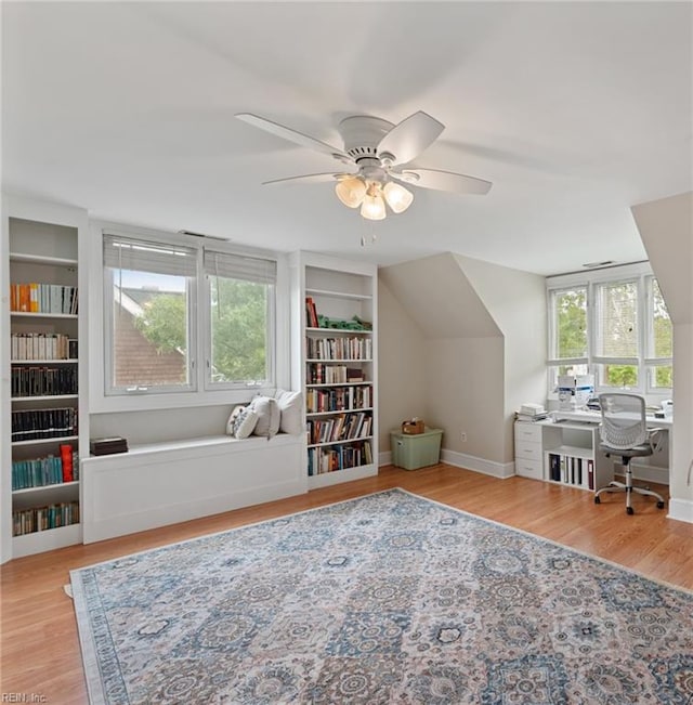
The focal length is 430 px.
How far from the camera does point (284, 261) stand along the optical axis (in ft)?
14.5

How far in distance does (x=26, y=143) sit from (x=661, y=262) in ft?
13.7

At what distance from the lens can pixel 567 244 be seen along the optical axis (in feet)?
13.0

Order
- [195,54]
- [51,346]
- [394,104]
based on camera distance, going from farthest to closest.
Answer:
[51,346] > [394,104] > [195,54]

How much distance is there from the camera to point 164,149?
7.23 feet

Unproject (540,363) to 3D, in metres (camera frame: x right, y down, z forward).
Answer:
(2.44, 0.14, 5.38)

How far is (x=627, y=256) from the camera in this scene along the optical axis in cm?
439

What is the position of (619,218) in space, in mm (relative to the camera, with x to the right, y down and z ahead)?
(2089, -1026, 3268)

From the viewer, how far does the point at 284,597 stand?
2385mm

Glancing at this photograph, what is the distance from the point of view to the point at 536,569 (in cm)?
265

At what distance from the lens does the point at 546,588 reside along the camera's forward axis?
7.95 ft

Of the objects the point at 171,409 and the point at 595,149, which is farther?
the point at 171,409

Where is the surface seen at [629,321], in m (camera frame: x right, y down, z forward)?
(3.17, -0.35, 4.79)

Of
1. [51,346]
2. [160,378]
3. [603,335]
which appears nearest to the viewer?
[51,346]

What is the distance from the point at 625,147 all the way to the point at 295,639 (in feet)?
9.63

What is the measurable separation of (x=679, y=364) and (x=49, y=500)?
16.5 ft

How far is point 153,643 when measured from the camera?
6.56 feet

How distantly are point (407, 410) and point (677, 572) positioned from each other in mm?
3297

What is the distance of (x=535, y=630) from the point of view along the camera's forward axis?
2.06 meters

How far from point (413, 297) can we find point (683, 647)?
3.96 m

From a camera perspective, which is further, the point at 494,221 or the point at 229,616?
the point at 494,221

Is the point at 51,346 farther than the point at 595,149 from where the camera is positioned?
Yes

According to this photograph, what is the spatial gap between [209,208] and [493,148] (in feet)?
6.41
